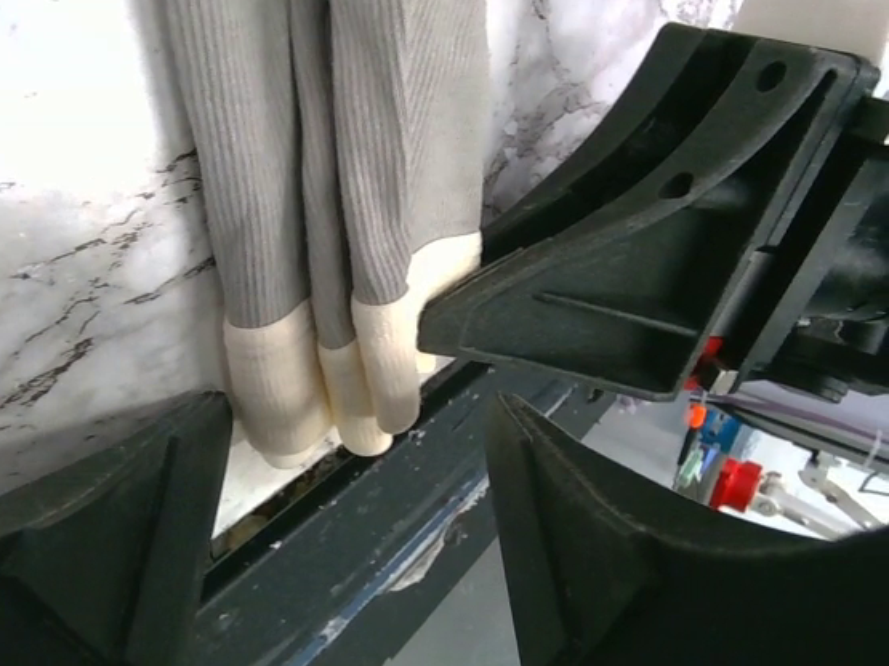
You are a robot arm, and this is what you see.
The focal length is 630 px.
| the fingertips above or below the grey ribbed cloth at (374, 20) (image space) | below |
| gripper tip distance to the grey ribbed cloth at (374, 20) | 83 mm |
